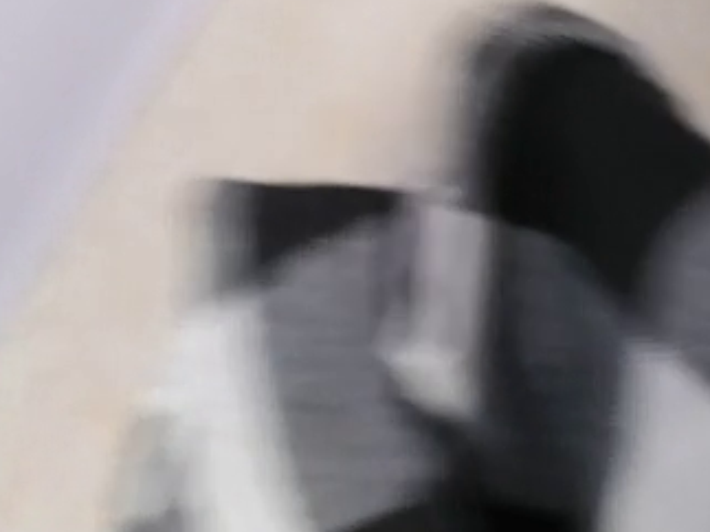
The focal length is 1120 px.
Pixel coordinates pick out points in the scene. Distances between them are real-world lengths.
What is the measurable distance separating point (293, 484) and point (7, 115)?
27.6cm

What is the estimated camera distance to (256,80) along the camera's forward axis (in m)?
0.313

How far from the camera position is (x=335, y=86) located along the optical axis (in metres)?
0.279

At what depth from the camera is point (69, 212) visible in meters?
0.406

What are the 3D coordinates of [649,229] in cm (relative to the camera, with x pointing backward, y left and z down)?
(-11.2, -3.0, -0.4)

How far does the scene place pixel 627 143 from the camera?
11.8 cm

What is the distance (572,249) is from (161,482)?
4.11 inches

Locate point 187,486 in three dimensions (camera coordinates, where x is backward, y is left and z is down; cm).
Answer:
(-17.9, 2.7, 3.6)

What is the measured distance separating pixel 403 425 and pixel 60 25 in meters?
0.272

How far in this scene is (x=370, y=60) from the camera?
10.57 inches

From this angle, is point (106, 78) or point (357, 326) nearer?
point (357, 326)

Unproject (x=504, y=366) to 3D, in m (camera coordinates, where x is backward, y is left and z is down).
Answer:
(-0.132, -0.018, 0.012)

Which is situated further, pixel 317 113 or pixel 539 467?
pixel 317 113

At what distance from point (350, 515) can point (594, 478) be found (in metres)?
0.040

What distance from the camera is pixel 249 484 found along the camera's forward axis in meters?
0.163

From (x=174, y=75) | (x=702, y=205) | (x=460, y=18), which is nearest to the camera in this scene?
(x=702, y=205)

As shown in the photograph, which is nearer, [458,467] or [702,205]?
[702,205]

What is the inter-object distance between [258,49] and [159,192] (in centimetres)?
5.8

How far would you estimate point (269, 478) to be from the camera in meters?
0.160

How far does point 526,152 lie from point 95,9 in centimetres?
27.9

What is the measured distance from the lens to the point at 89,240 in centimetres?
38.1

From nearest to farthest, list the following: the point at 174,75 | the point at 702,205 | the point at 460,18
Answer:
the point at 702,205 → the point at 460,18 → the point at 174,75

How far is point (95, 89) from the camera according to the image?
1.294 feet
